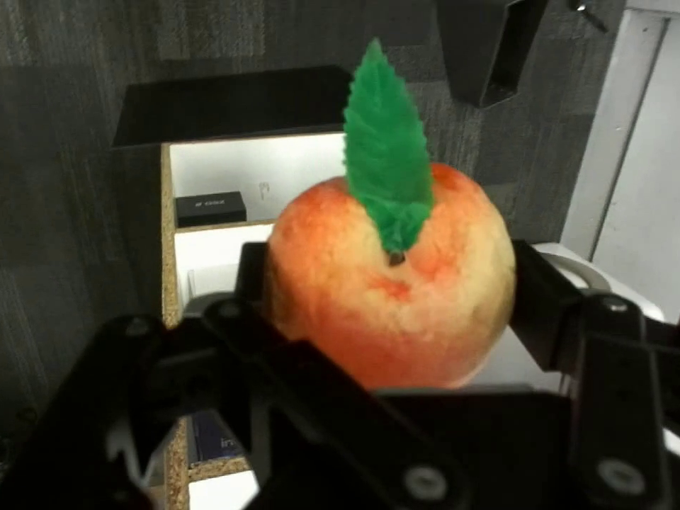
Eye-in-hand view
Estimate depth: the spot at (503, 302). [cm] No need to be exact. 14
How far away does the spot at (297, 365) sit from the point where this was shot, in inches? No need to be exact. 4
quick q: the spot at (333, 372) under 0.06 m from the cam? No.
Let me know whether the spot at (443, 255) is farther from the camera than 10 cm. Yes.
